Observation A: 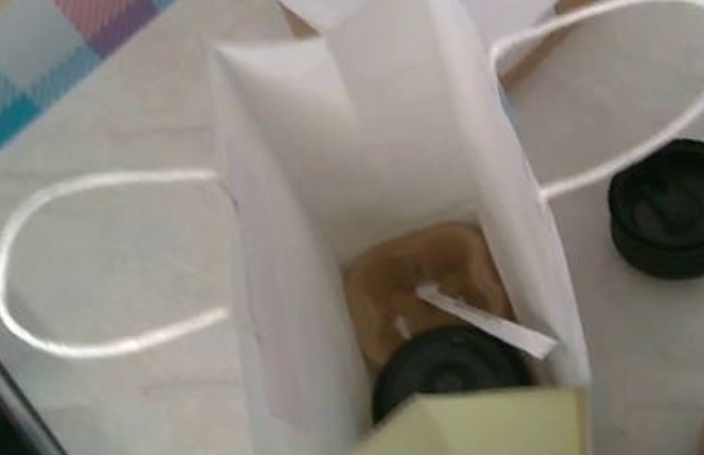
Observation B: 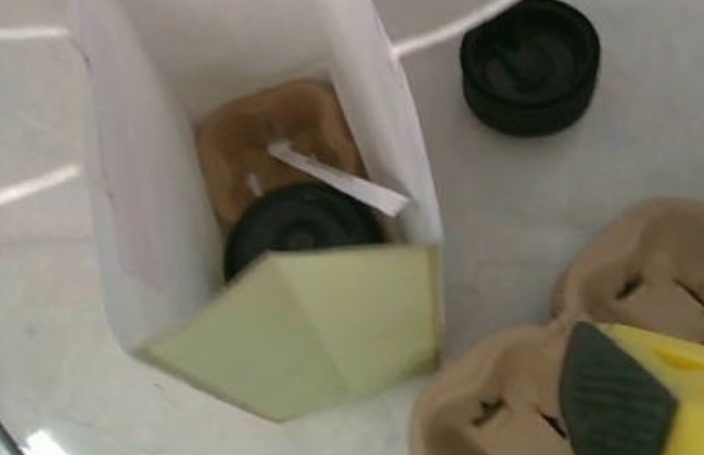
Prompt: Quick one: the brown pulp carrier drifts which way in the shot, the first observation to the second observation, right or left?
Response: left

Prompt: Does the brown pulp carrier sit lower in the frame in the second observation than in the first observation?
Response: no

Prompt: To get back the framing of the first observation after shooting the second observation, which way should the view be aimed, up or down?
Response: up

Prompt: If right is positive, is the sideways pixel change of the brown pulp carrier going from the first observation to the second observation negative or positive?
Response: negative

